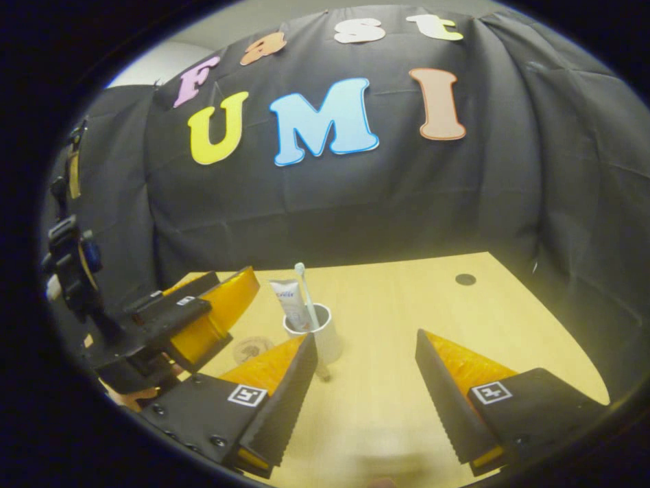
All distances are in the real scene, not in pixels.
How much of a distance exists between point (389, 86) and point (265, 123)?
1.444 ft

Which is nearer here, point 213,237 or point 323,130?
point 323,130

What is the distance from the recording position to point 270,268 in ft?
2.782

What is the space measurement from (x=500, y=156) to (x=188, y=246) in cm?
130.4

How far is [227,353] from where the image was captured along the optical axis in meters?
0.367

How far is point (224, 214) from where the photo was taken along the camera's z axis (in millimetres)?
815

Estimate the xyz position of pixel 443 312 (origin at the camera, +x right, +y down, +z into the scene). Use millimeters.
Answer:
(227, 154, 365)

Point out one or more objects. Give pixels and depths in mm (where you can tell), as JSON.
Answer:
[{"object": "round coaster", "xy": [251, 348], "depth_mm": 379}, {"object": "toothpaste", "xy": [289, 305], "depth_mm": 294}, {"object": "light wooden desk", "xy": [408, 298], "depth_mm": 441}, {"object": "cup", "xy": [317, 337]}]

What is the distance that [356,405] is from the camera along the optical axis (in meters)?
0.224

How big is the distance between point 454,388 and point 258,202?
0.798 metres

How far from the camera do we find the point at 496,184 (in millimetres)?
509

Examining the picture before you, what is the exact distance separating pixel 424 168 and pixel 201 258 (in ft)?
3.262

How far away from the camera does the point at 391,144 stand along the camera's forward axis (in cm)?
57.9

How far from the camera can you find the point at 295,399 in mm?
84

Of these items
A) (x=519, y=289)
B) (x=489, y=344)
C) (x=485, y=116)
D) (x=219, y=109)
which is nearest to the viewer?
(x=489, y=344)

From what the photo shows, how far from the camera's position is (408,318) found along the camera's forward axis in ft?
1.242

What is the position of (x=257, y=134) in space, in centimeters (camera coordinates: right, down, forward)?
(-26.5, -44.3, 68.2)

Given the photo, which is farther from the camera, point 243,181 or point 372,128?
point 243,181
